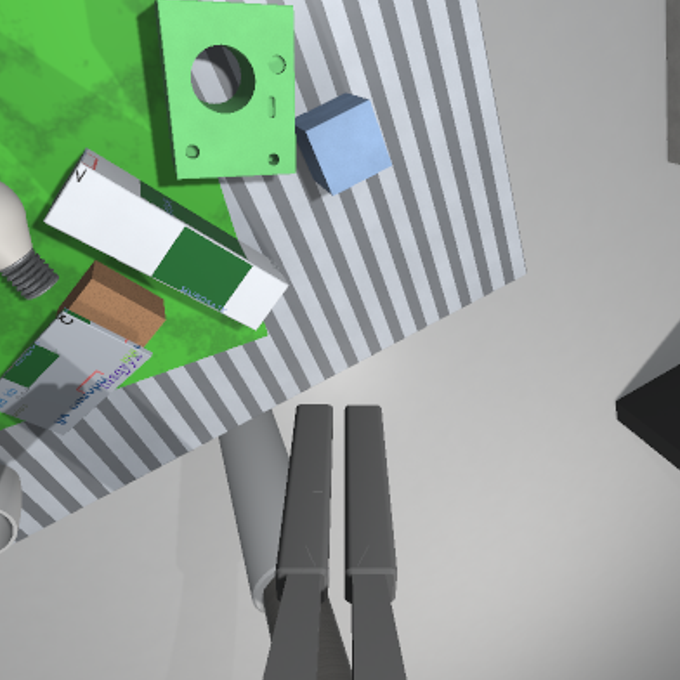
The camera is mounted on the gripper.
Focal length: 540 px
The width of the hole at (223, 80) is 1.5 inches.
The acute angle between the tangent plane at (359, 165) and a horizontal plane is 0°.
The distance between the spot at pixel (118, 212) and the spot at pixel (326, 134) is 5.6 inches.
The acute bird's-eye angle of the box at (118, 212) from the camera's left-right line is 39°.
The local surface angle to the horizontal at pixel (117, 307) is 0°.
